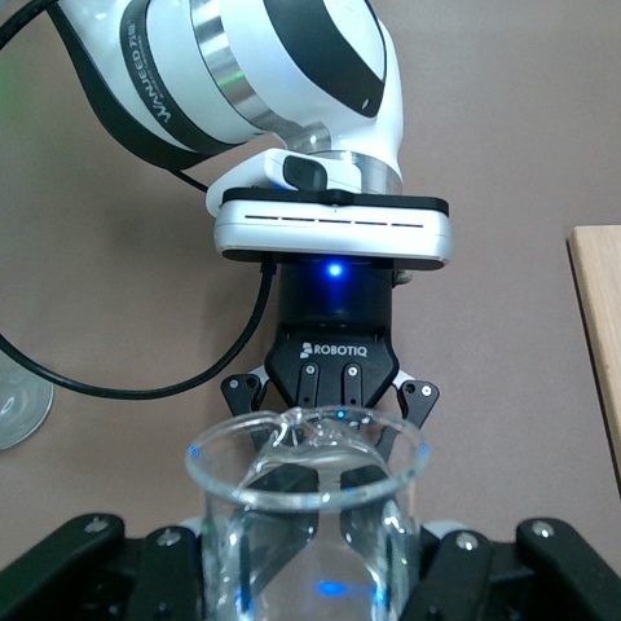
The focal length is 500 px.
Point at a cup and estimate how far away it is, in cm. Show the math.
Location: (312, 527)
Opposite edges: (205, 514), (412, 514)
Apparent span = 412 − 205 = 207 px
True span ≈ 4.8 cm
Depth = focal length × true span ÷ apparent span = 500 × 4.8 ÷ 207 = 11.6 cm
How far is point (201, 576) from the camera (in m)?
0.094
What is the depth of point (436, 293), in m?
0.416
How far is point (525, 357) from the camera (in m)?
0.391
